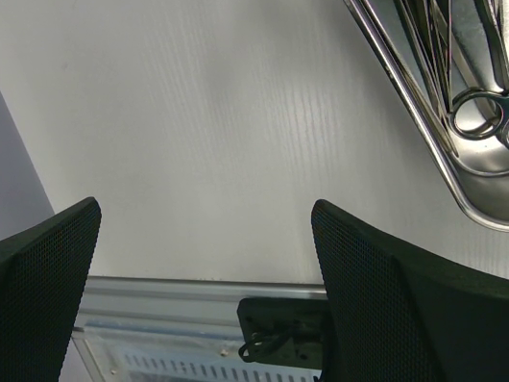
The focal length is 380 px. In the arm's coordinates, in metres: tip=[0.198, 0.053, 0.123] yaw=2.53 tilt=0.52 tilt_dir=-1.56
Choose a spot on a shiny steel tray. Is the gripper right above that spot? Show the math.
Shiny steel tray: pixel (473, 170)
Going straight down, the gripper lands at: (261, 114)
Gap right in the picture ~ 0.127 m
Gap up in the picture ~ -0.018 m
Picture right, in the arm's axes = (cos(yaw), sin(yaw)) = (cos(2.53), sin(2.53)) = (-0.819, 0.574)
Picture up, in the arm's axes = (-sin(yaw), cos(yaw)) = (-0.574, -0.819)
Move = gap right * picture right + gap up * picture up = 0.127 * (-0.819, 0.574) + (-0.018) * (-0.574, -0.819) = (-0.094, 0.088) m
Target = tip + move = (0.198, 0.053) + (-0.094, 0.088) = (0.104, 0.141) m
Distance to move = sqrt((-0.094)**2 + 0.088**2) = 0.129 m
Lined up (within 0.02 m)? 0.129 >= 0.02, so no
